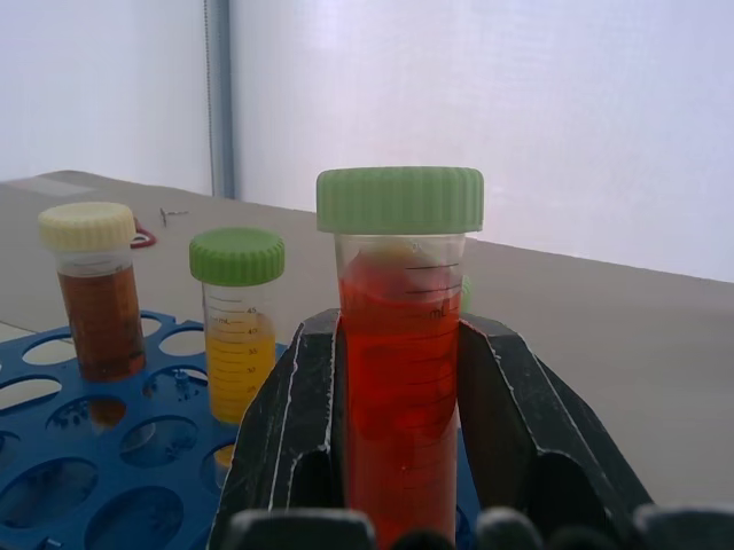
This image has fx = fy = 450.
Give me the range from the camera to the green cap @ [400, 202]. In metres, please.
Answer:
roughly 0.077 metres
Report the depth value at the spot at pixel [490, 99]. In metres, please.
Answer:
roughly 0.758 metres
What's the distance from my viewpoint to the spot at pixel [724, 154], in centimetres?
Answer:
roughly 66.7 centimetres
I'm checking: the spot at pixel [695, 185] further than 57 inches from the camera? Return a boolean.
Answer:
false
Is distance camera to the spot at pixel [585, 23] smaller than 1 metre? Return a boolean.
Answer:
true
